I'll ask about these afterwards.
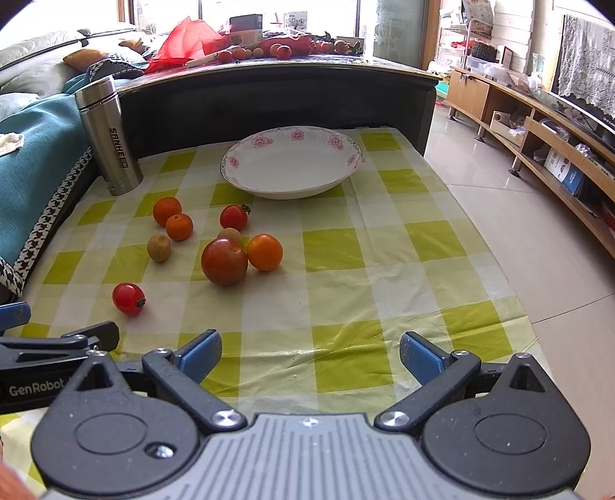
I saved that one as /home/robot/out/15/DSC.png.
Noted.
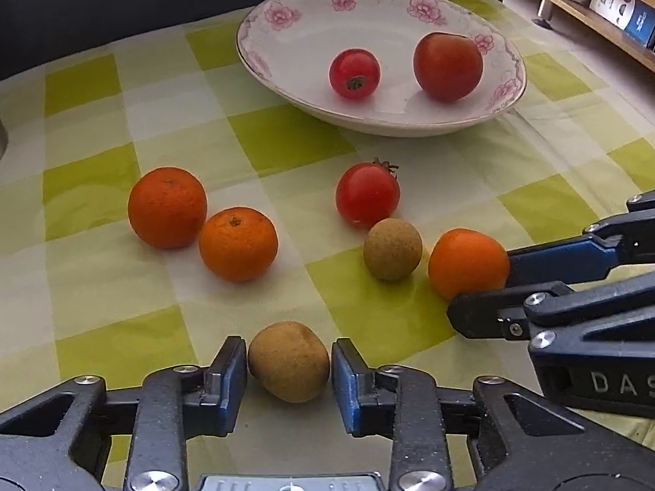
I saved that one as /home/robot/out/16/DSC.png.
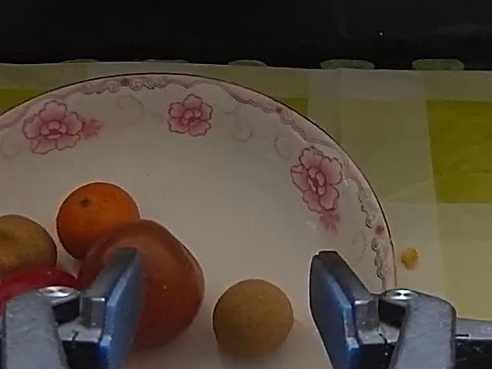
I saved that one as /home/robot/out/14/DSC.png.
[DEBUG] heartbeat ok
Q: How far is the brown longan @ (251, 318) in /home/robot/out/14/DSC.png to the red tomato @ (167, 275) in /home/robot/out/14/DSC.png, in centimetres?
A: approx 3.0 centimeters
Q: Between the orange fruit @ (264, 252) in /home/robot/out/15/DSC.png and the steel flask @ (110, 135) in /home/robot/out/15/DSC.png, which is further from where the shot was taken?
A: The steel flask, by depth.
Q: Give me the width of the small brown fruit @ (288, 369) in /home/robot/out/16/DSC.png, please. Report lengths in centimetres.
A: Best guess: 2.8 centimeters.
